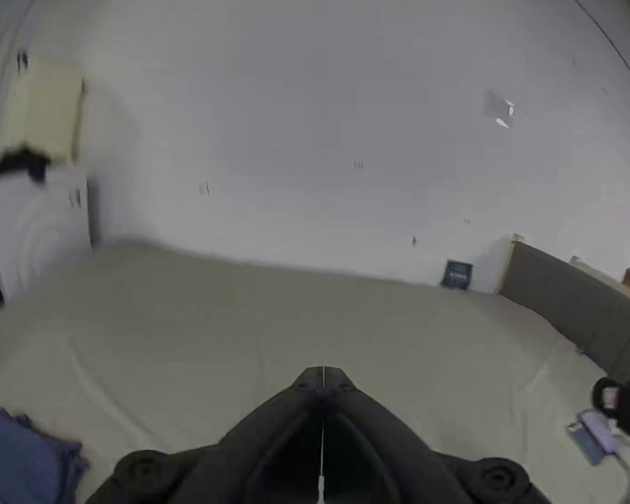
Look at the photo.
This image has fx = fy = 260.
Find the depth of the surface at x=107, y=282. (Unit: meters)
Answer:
0.678 meters
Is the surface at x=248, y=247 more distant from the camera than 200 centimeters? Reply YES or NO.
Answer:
NO
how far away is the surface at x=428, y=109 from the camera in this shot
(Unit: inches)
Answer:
38.6 inches
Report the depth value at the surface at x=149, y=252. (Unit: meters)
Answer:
1.029 meters
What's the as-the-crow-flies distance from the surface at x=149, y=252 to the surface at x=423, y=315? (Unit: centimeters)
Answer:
118.6 centimeters
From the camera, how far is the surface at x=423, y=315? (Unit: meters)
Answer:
0.826 meters
